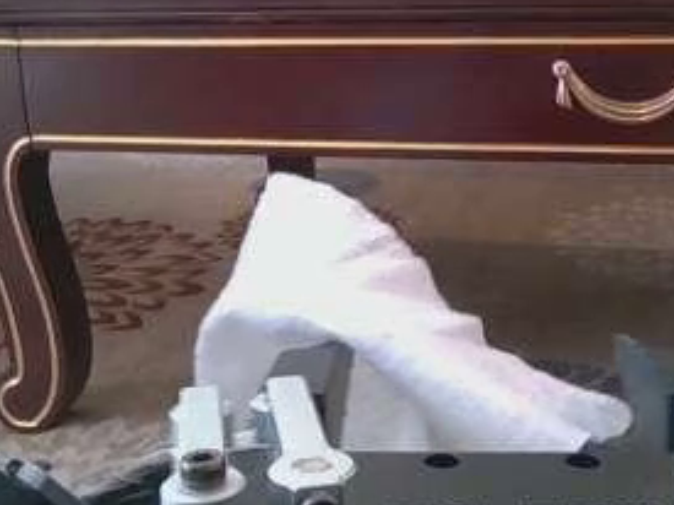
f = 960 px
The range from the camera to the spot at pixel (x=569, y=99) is 76.9 centimetres.
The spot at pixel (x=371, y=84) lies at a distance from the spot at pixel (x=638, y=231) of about 84.1 centimetres.
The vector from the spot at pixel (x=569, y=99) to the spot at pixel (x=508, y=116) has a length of 5.4 centimetres.
